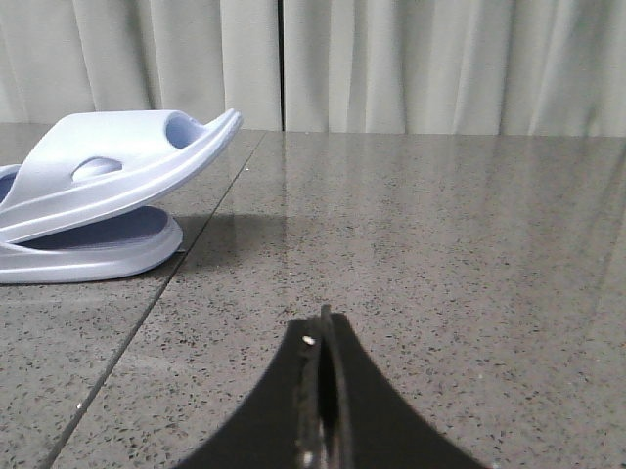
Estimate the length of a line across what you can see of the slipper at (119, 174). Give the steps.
Physical size: about 11.6 cm
Edges: (119, 112), (121, 276)
Size in the image = sqrt((121 - 119)^2 + (276 - 112)^2) = 164 px
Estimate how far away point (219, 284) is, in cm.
32.6
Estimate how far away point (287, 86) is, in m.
0.721
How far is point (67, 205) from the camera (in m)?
0.305
